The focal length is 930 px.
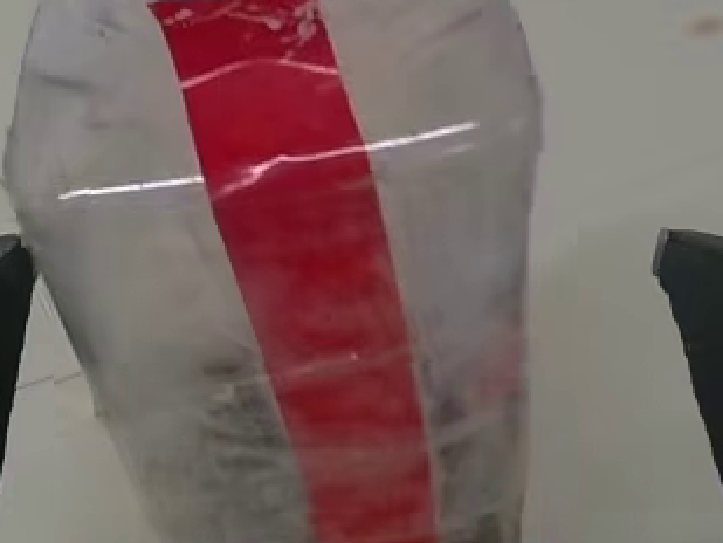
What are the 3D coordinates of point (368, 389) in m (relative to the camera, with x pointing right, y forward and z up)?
(0.001, 0.085, -0.011)

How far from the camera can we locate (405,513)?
0.311 ft

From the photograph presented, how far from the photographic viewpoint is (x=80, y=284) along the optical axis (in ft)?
0.277

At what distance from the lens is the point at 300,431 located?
0.087 metres

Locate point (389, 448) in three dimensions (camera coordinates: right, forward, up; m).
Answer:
(0.003, 0.089, -0.016)

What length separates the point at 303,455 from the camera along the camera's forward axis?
0.088 m

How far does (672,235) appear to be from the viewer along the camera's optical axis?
100mm

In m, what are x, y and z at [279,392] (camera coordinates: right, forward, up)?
(-0.007, 0.085, -0.011)

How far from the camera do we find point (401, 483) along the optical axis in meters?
0.093

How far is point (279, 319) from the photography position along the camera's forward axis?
80mm

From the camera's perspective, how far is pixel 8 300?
0.084 m

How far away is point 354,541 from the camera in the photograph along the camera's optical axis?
96 millimetres
